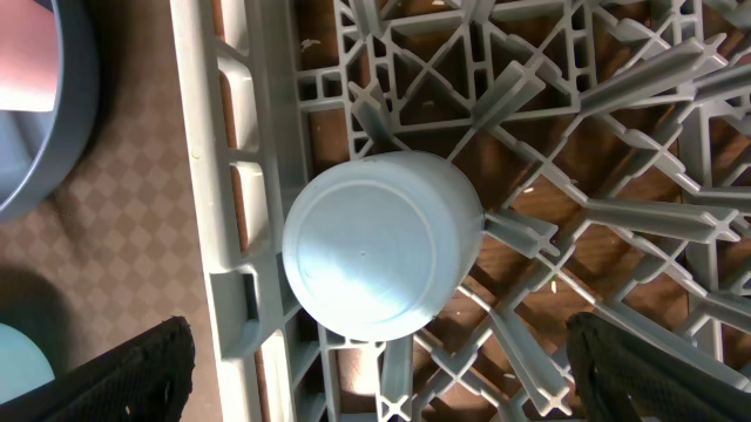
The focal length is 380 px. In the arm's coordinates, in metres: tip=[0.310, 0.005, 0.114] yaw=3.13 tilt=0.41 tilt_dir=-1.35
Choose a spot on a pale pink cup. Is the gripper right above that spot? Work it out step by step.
Pale pink cup: pixel (29, 65)
Where the gripper would land: (378, 322)
Gap right in the picture ≈ -0.175 m
Gap up in the picture ≈ 0.101 m
Picture right, in the arm's axes = (cos(yaw), sin(yaw)) = (cos(3.13), sin(3.13)) = (-1.000, 0.012)
Picture up, in the arm's axes = (-sin(yaw), cos(yaw)) = (-0.012, -1.000)
Move = gap right × picture right + gap up × picture up = -0.175 × (-1.000, 0.012) + 0.101 × (-0.012, -1.000) = (0.174, -0.103) m
Target = tip + move = (0.310, 0.005) + (0.174, -0.103) = (0.484, -0.098) m
Length of the move = √(0.174² + (-0.103)²) = 0.202 m
Lined up (within 0.02 m)? 0.202 ≥ 0.02, so no
